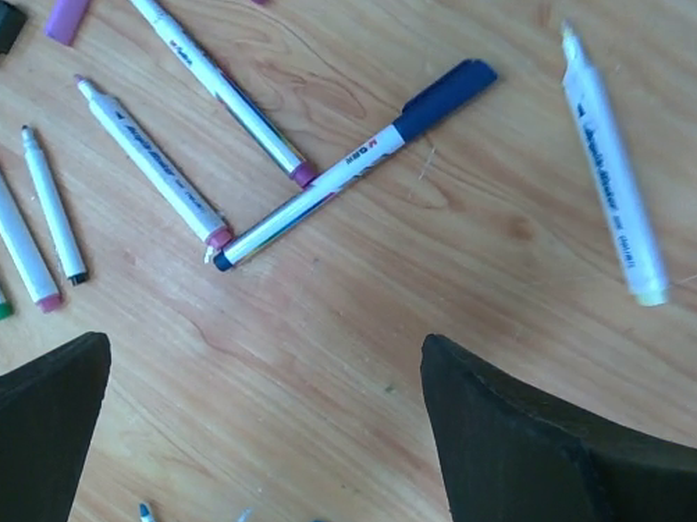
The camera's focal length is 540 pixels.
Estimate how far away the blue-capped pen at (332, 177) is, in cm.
22.4
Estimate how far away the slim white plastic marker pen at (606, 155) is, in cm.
20.7
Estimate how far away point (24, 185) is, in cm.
28.4
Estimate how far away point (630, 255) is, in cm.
20.4
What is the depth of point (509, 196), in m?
0.221
